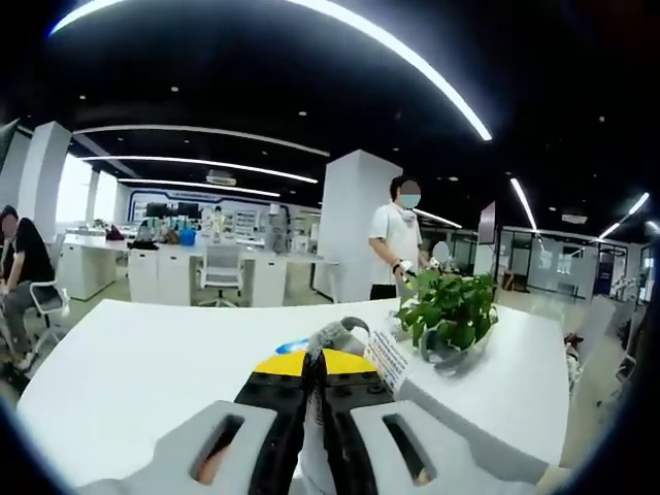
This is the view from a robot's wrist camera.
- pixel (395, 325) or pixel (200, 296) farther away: pixel (200, 296)
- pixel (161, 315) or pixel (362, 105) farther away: pixel (362, 105)
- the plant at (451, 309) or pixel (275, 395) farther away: plant at (451, 309)
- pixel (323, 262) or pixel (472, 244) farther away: pixel (472, 244)
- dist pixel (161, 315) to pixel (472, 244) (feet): 22.1
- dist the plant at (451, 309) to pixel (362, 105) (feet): 8.6
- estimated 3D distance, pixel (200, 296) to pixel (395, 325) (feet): 9.2
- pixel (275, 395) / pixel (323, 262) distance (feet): 9.9
